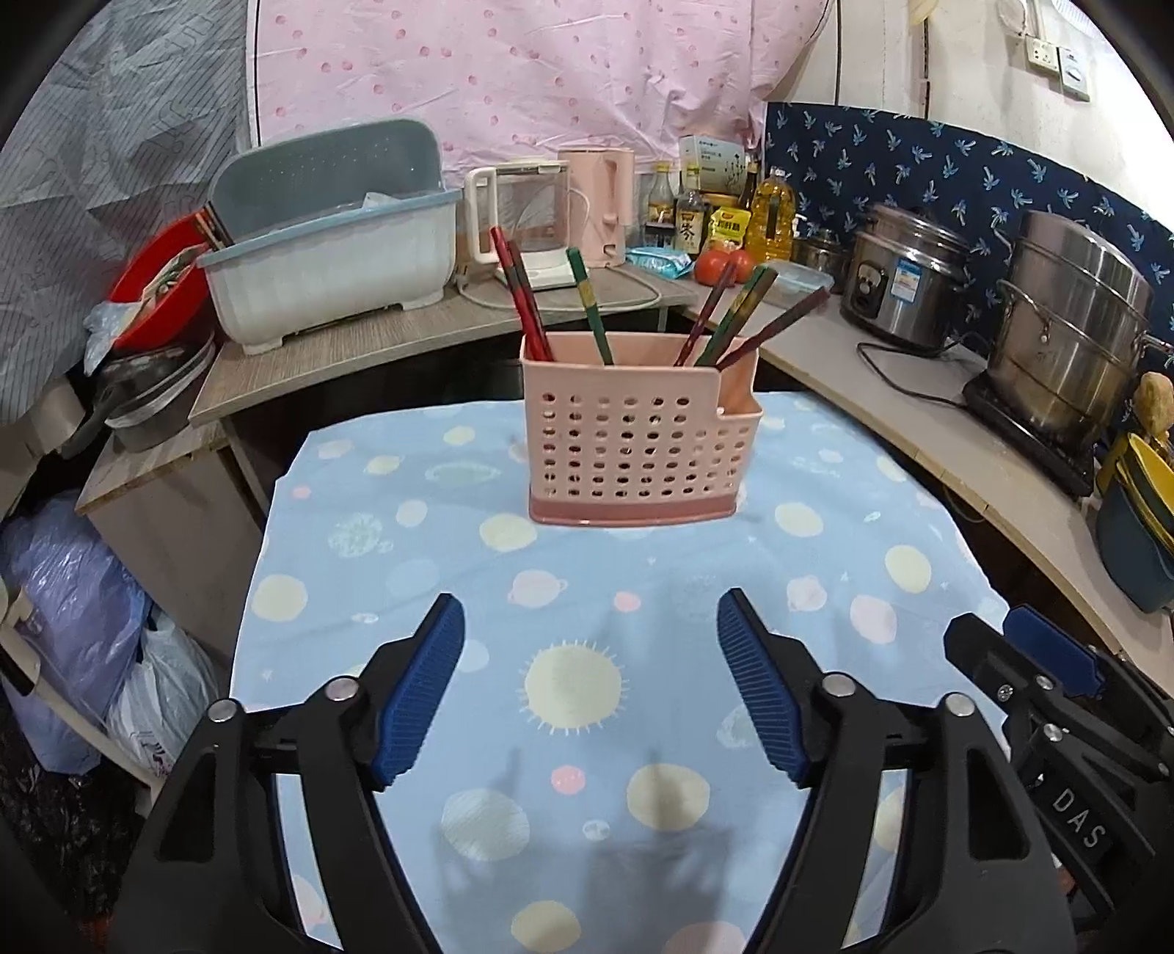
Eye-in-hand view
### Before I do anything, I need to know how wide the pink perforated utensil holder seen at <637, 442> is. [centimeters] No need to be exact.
18 centimeters.

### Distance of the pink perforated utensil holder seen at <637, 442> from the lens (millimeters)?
334 millimeters.

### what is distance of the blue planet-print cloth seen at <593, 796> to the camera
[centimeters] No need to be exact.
21 centimeters.

